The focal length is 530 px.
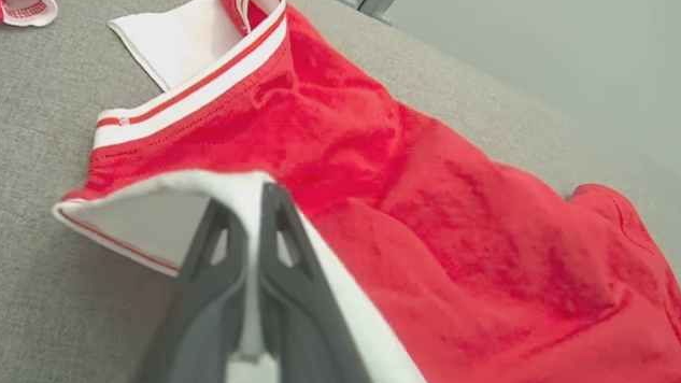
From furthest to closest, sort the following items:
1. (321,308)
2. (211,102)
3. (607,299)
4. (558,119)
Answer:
1. (558,119)
2. (607,299)
3. (211,102)
4. (321,308)

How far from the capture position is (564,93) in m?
1.024

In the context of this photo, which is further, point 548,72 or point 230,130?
point 548,72

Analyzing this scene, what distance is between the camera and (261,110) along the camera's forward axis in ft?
0.862

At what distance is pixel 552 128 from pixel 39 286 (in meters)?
0.490

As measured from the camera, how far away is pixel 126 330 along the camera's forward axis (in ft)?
0.626

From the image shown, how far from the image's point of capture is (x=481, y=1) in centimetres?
88.3

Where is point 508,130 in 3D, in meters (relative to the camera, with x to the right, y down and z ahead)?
(0.137, -0.052, 0.475)

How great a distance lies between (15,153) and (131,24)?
0.115 meters

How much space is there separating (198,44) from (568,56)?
0.827 metres

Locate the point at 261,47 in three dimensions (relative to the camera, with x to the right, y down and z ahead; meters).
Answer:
(-0.040, -0.074, 0.265)

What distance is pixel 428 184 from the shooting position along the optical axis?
29.3 cm

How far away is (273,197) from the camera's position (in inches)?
3.84

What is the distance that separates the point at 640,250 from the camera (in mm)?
402

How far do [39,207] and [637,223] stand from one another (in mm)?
410

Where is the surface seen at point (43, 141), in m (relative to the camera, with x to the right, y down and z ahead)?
(-0.129, -0.022, 0.210)

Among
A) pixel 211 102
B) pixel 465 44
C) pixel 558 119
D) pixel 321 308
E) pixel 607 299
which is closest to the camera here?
pixel 321 308

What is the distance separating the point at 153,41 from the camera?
0.280m

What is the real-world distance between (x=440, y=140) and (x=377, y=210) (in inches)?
2.37

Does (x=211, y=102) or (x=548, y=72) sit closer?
(x=211, y=102)

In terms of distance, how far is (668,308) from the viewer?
39.9cm

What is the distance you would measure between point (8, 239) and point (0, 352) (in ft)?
0.140

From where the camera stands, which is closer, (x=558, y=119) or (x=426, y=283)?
(x=426, y=283)
